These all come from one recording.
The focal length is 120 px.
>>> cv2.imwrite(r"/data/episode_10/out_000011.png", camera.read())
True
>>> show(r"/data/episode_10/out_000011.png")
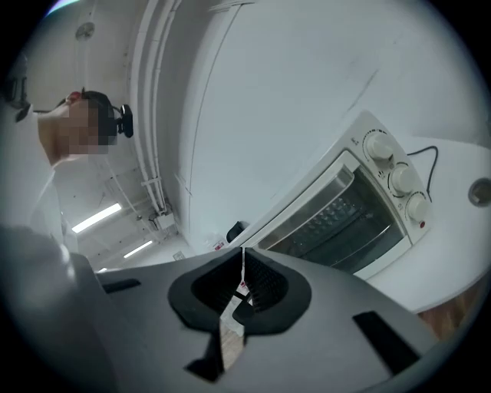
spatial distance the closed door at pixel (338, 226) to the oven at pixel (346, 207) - 0.073 meters
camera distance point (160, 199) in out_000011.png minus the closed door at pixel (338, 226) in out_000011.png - 1.986 meters
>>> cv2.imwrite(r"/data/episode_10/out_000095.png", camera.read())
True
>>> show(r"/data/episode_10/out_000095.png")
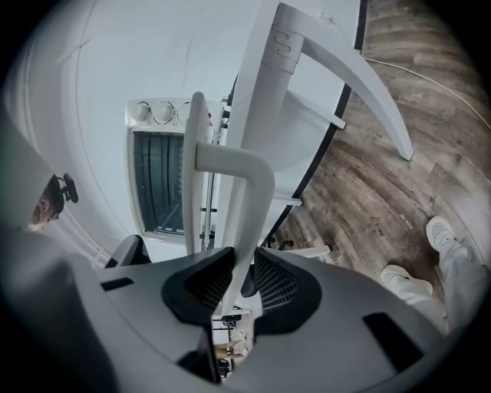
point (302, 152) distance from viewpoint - 0.764 meters
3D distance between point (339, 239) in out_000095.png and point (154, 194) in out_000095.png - 1.002 meters
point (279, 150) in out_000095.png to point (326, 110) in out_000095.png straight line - 0.392 meters
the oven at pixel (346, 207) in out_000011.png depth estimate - 0.326 meters
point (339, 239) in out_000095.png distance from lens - 0.594 meters
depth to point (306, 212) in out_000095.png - 0.932 meters
